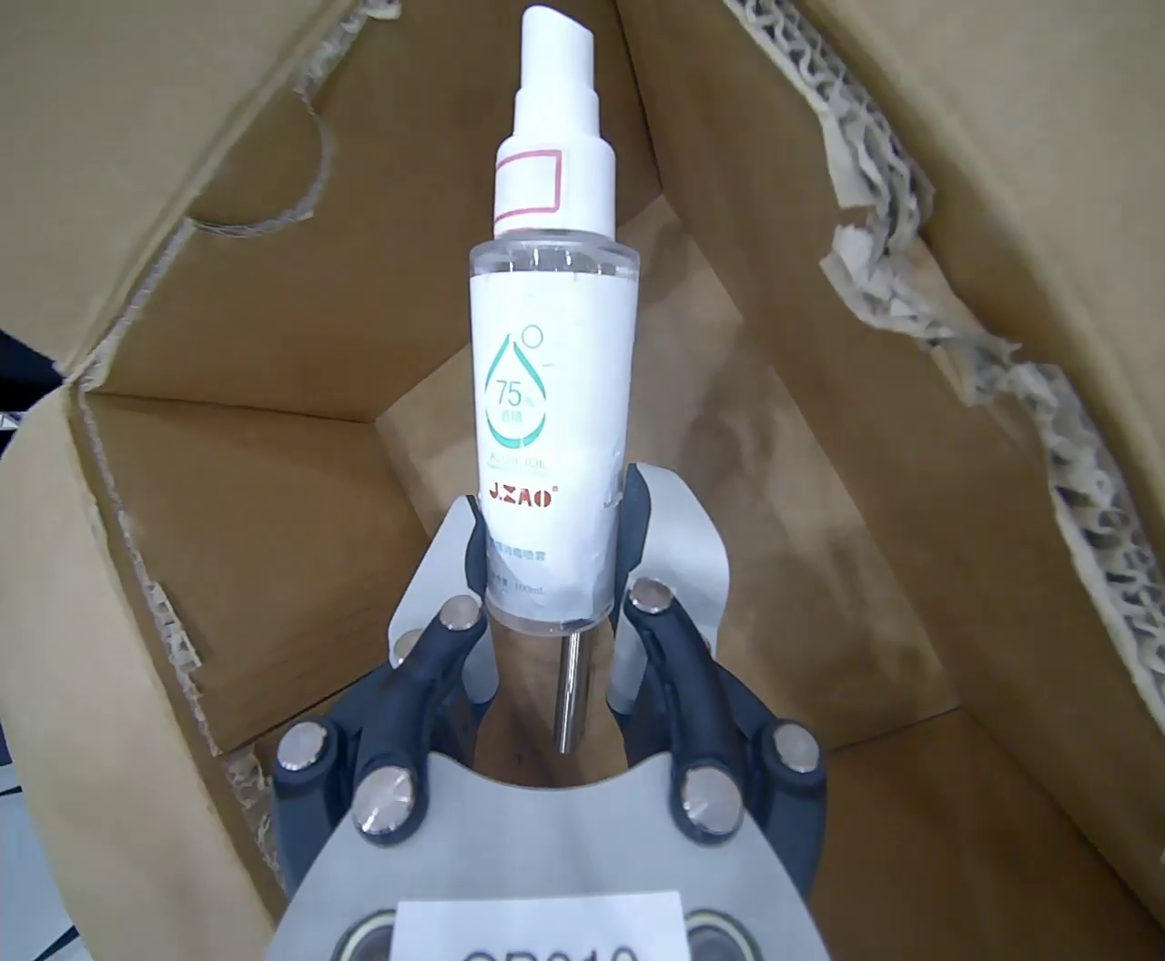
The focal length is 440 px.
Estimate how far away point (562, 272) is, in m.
0.088
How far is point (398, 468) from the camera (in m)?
0.298
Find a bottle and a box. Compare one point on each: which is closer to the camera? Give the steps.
Bottle: pixel (551, 391), depth ≈ 9.5 cm
Box: pixel (228, 510), depth ≈ 18.6 cm
Depths: 9.5 < 18.6
Answer: bottle
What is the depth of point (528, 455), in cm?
10.1
